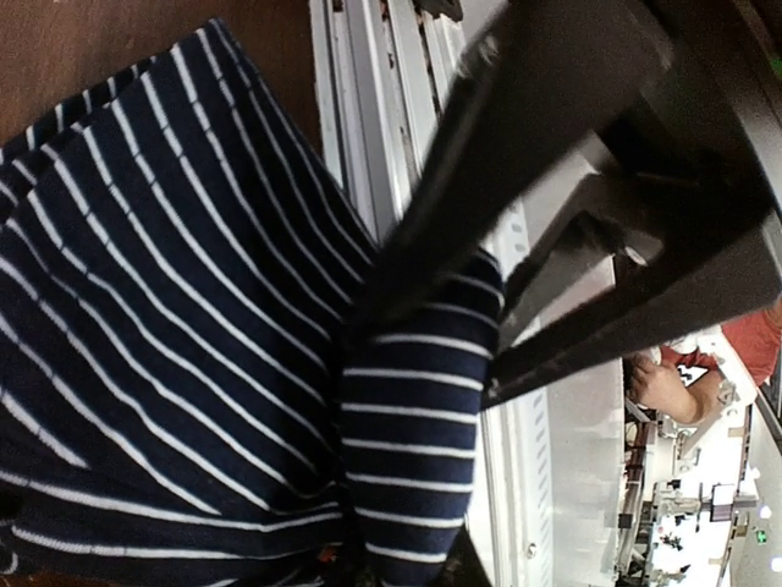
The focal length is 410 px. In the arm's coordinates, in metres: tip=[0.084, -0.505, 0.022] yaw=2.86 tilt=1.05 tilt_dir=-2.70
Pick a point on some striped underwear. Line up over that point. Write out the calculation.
Striped underwear: pixel (185, 307)
Going straight down, the gripper lands at: (381, 508)
Offset right in the picture ≈ -0.050 m
Offset up in the picture ≈ 0.047 m
Picture right, in the arm's axes = (cos(yaw), sin(yaw)) = (cos(2.86), sin(2.86)) = (-0.961, 0.278)
Picture up, in the arm's axes = (-sin(yaw), cos(yaw)) = (-0.278, -0.961)
Move = offset right × picture right + offset up × picture up = -0.050 × (-0.961, 0.278) + 0.047 × (-0.278, -0.961) = (0.035, -0.059) m
Target = tip + move = (0.084, -0.505) + (0.035, -0.059) = (0.119, -0.564) m
Distance to move = √(0.035² + (-0.059)²) = 0.069 m
Lined up to begin with (within 0.02 m)? 0.069 ≥ 0.02, so no
